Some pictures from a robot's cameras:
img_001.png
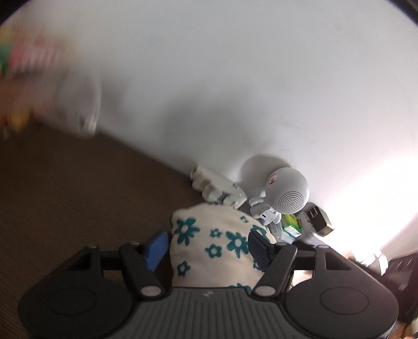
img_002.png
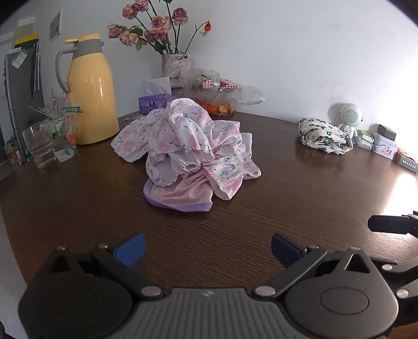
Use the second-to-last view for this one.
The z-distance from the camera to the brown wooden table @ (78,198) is 7.0 inches.
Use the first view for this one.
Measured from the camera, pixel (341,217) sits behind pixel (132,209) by 8.7 inches.
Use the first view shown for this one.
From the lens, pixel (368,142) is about 11.6 inches away.
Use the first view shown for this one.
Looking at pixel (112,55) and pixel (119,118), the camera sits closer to pixel (112,55).
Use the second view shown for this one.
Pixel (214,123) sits 14.1 inches from the camera.
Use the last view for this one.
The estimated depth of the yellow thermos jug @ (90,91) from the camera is 15.0 inches.
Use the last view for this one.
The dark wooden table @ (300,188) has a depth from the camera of 11.2 inches.
